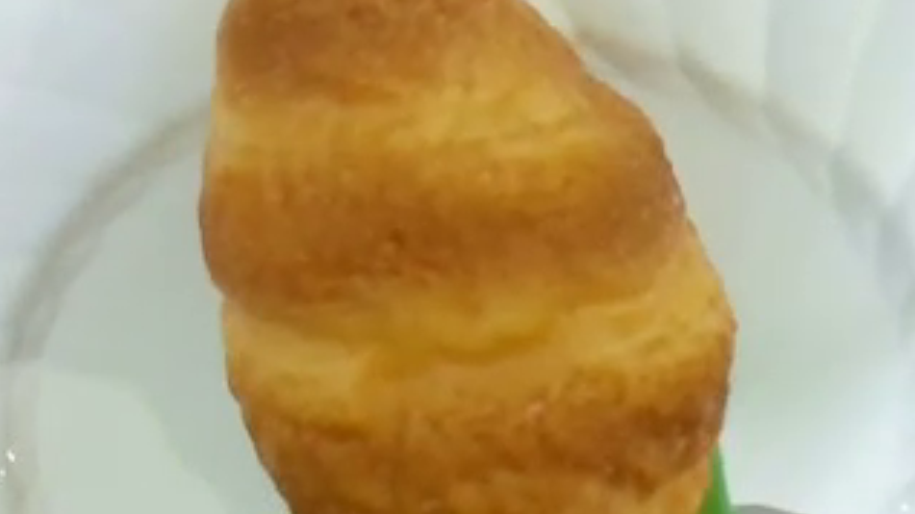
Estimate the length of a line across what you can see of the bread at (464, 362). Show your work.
True size ≈ 5.0 cm
Endpoints: (256, 446), (712, 264)
Apparent size = √((712 - 256)² + (446 - 264)²) = 491 px
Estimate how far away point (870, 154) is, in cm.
12.7
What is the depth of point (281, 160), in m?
0.09
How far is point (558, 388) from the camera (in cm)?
9.3
